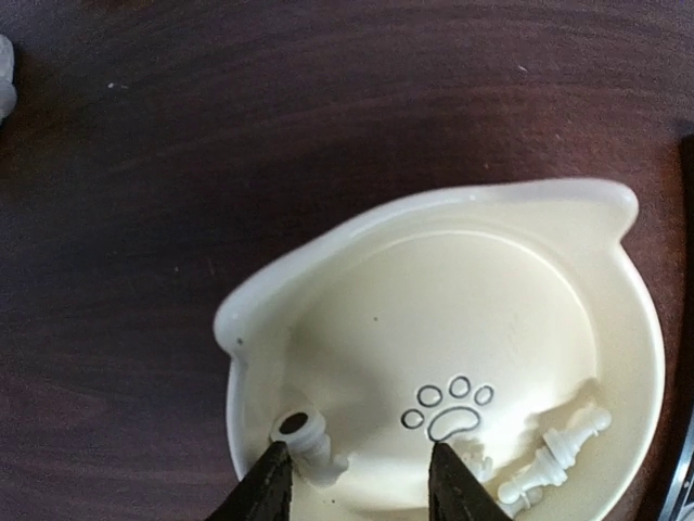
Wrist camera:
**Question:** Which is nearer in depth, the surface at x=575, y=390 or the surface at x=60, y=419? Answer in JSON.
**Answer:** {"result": "surface at x=575, y=390"}

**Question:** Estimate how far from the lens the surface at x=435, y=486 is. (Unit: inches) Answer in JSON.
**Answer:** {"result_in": 3.3}

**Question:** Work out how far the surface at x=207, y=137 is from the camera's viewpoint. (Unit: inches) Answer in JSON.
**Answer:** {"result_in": 4.7}

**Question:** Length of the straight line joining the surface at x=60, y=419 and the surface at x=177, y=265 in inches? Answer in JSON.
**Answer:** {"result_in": 4.4}

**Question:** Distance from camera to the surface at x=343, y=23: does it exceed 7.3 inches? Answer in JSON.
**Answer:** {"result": false}

